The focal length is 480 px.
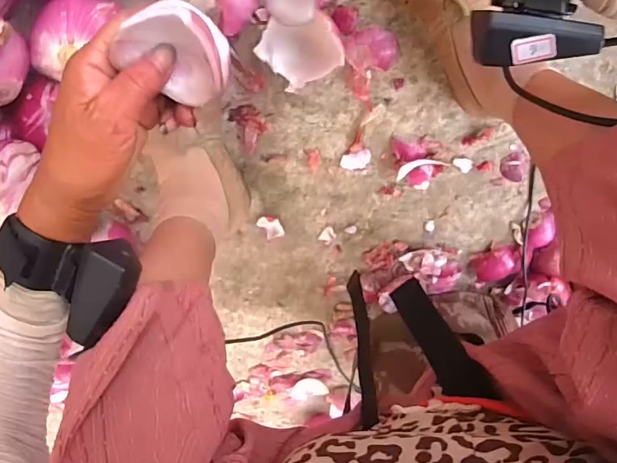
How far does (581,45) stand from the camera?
0.673 feet

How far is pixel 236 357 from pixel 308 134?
418 millimetres

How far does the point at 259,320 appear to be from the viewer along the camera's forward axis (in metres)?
0.69

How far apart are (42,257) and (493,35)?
0.916ft

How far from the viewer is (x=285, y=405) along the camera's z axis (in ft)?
2.77

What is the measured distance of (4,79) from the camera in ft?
1.08

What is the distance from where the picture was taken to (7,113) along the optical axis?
0.41 m

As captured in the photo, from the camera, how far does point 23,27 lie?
39.3 centimetres

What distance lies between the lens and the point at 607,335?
18.0 centimetres

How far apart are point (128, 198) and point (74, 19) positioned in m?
0.25

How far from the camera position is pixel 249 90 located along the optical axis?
1.503 feet

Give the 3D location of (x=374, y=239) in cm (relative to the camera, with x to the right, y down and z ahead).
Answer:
(8.3, 1.0, 59.6)

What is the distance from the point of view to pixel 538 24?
0.20 m

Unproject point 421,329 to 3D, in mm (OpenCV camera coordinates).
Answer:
(100, 90, 417)

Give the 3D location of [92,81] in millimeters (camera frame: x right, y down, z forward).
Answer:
(-117, -77, 229)
